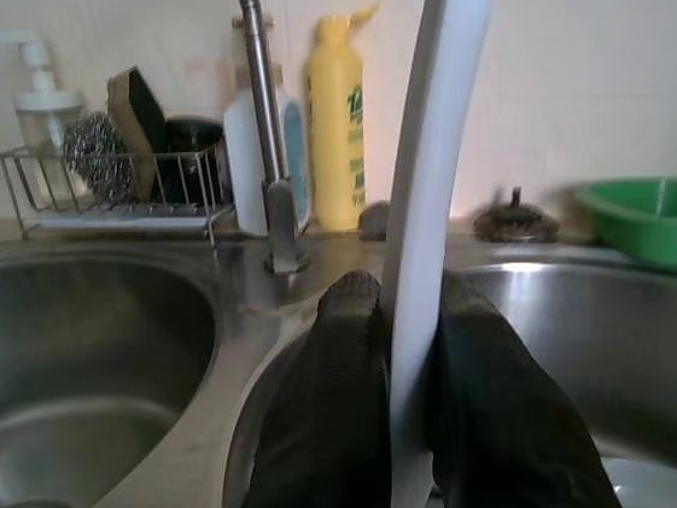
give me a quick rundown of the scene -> The view is of a stainless steel sink area with basins on the left and right and a pale wall behind. Along the back there's a wire rack with cleaning supplies, some bottles and a green plastic container. Dark gripper fingers in front are holding a long white object.
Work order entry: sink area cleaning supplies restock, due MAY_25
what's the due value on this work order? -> MAY_25
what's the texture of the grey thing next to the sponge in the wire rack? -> It looks like a tangled, wiry mesh, like a metal scourer.
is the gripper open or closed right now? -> It's closed on a long white object held between its dark fingers.
dist the tall yellow plastic bottle at pixel [336, 122] to the point at [1, 304] in cm? No need to be exact. -> Around 34 centimeters.
